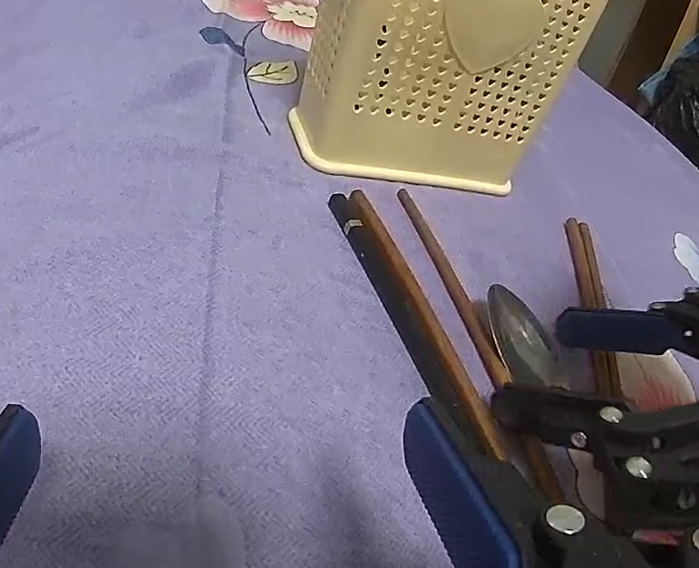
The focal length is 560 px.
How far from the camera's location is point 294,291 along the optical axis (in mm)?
212

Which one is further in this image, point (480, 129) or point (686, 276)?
point (686, 276)

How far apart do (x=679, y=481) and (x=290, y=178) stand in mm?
210

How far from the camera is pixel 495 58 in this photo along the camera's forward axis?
9.94 inches

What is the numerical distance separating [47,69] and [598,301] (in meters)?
0.33

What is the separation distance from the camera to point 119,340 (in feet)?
0.56

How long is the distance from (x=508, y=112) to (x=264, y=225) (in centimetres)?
14.9

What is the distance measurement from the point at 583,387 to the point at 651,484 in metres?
0.11

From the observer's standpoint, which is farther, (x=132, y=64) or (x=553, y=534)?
(x=132, y=64)

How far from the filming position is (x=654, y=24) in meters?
1.01

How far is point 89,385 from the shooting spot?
6.10 inches

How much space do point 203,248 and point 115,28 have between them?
0.23 metres

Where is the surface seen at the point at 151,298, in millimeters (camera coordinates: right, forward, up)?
(-69, 186, -5)

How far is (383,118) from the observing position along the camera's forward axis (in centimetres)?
26.7

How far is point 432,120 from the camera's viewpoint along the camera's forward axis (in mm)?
274

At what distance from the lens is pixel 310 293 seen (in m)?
0.21

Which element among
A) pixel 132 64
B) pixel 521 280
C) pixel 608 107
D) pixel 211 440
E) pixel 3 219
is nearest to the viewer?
pixel 211 440

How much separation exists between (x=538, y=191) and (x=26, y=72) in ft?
1.06

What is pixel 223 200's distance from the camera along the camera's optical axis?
0.24 metres

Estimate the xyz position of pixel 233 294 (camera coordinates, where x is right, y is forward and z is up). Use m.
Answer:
(-0.042, 0.201, -0.004)

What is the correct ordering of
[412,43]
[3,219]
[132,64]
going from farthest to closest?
1. [132,64]
2. [412,43]
3. [3,219]

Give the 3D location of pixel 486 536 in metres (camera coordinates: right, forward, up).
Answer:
(0.023, 0.078, -0.038)

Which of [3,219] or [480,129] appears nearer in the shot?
[3,219]
